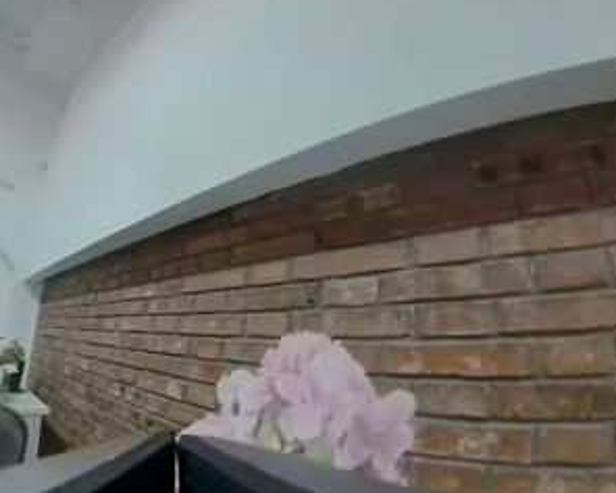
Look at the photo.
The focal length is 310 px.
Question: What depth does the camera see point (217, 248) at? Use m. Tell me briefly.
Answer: I'd estimate 0.813 meters.

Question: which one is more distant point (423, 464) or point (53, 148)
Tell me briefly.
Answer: Point (53, 148) is the more distant one.

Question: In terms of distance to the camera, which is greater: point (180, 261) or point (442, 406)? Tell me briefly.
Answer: Point (180, 261) is deeper.

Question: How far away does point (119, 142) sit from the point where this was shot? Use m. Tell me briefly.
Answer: 1.057 meters.

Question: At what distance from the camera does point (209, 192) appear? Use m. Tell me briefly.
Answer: I'd say 0.694 meters.

